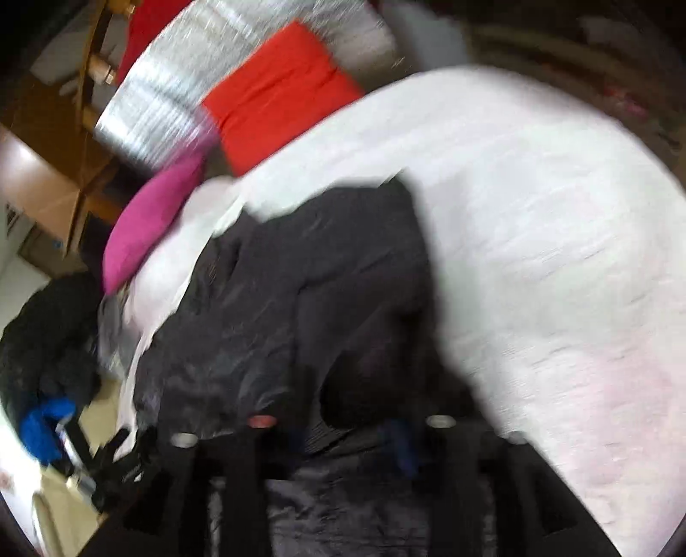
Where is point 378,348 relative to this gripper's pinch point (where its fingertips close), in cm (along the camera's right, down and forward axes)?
(1.4, -1.2, 0.0)

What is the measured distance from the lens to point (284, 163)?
43.3 centimetres

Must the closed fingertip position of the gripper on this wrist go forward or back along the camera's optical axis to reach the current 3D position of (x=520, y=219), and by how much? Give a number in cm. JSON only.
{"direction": "forward", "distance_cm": 2.3}

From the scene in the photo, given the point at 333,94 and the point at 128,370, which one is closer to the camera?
the point at 333,94

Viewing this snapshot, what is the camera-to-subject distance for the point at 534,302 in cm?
12.9

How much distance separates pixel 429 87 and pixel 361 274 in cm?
39.3

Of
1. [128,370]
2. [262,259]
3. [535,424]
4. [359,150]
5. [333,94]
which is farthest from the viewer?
[128,370]

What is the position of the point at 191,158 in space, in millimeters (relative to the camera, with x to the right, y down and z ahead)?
(-502, -459, 645)

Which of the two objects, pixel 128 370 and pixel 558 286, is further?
pixel 128 370

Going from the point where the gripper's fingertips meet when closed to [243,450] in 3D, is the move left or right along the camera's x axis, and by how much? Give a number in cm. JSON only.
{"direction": "left", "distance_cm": 3.2}

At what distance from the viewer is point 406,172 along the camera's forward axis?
0.237 m

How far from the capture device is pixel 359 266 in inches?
6.30

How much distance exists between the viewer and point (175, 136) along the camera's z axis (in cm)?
64.7

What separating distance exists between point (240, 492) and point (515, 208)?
0.724 feet

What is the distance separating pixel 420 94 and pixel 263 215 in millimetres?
322

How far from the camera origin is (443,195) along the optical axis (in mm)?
201

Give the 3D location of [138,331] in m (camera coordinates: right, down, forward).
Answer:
(-0.666, 0.098, 0.638)

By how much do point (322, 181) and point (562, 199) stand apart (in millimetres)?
275

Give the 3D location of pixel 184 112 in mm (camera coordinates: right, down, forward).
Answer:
(-551, -639, 584)

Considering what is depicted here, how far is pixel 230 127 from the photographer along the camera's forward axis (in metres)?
0.569

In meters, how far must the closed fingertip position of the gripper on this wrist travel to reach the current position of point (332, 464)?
0.060

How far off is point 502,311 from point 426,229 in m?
0.092

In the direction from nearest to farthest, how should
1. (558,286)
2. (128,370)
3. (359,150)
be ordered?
(558,286) < (359,150) < (128,370)

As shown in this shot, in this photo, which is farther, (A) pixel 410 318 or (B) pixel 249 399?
(B) pixel 249 399

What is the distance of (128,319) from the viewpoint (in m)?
0.619

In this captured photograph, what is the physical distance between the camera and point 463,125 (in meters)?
0.225

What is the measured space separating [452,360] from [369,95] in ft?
1.704
